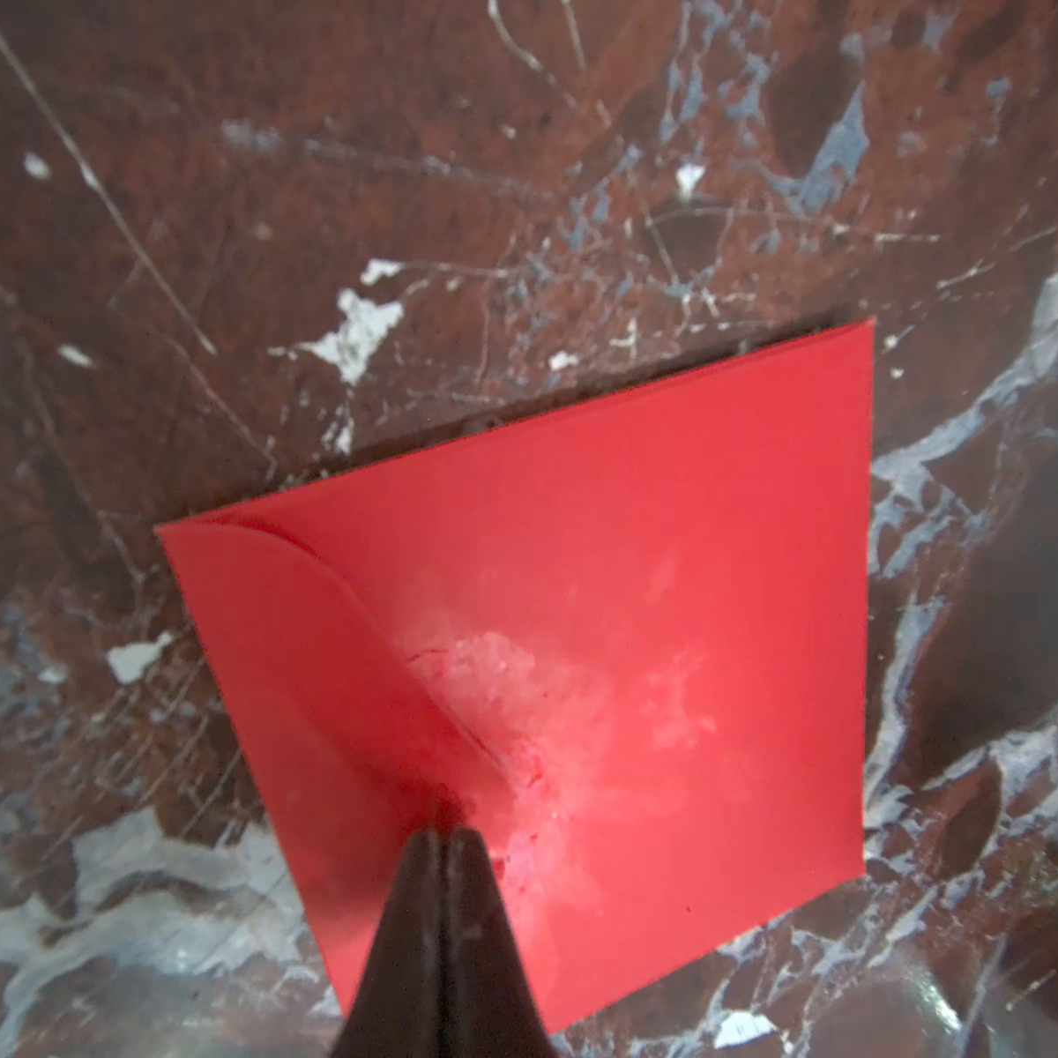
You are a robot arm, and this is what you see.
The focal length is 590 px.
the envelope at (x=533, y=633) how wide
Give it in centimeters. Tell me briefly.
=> The real-world width of the envelope at (x=533, y=633) is close to 11.1 cm.
